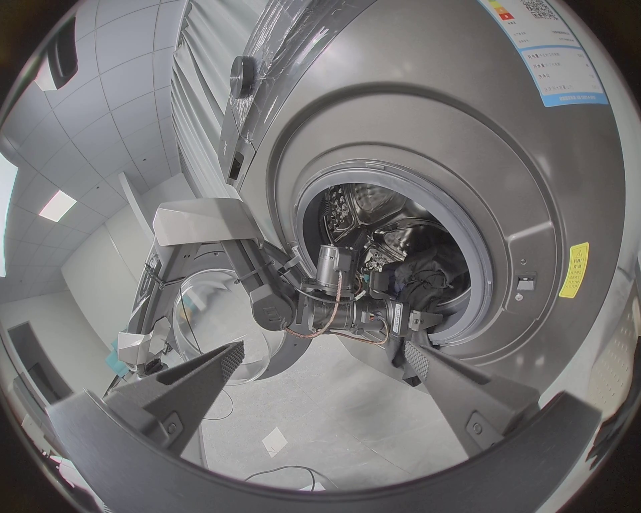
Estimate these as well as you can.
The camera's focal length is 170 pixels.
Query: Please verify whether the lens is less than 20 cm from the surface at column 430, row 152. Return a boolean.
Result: True
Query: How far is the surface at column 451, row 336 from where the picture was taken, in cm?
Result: Approximately 19.9 cm
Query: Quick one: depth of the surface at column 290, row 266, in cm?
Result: Approximately 39.3 cm
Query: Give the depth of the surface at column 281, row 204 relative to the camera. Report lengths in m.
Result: Approximately 0.320 m
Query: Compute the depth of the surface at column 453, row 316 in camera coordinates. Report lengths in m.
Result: Approximately 0.221 m
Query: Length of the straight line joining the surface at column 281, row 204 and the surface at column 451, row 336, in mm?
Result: Approximately 360 mm
